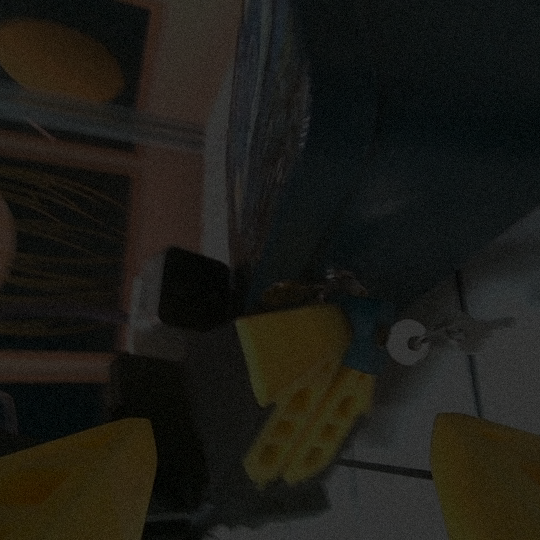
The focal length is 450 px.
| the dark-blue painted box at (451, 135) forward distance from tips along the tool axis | 3 cm |
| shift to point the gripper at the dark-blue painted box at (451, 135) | right 3 cm, then up 6 cm |
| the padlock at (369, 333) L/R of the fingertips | right |
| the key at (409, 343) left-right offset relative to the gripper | right 4 cm |
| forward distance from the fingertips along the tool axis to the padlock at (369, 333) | 5 cm |
